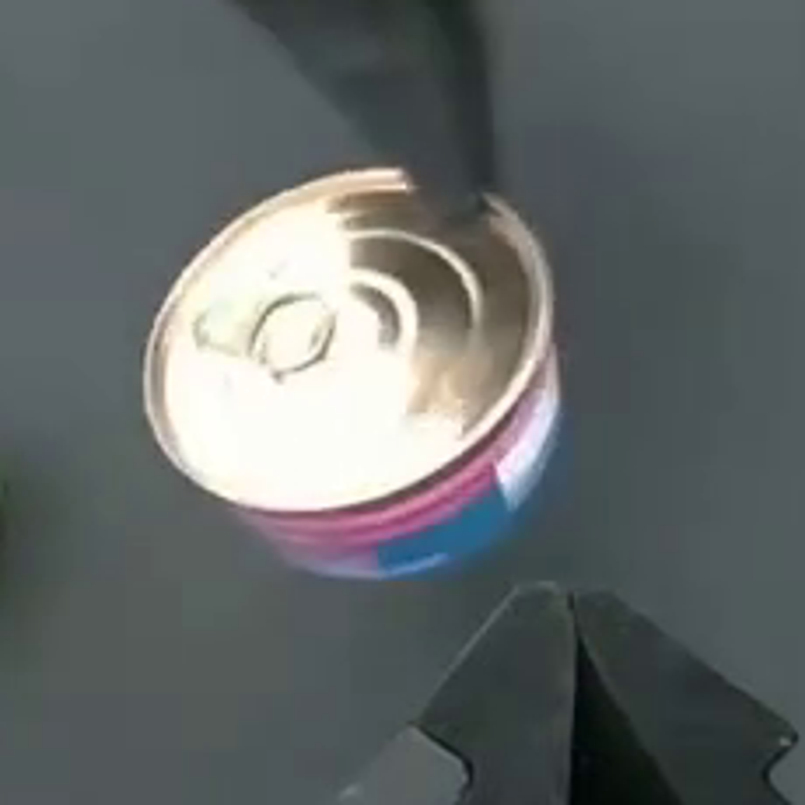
Q: What width must the gripper clear to close on the gold-topped can at (x=348, y=358)? A rough figure will do.
A: Around 8 cm across.
Q: distance from camera to the gold-topped can at (x=348, y=358)? A rough figure will do.
A: Maybe 23 cm.
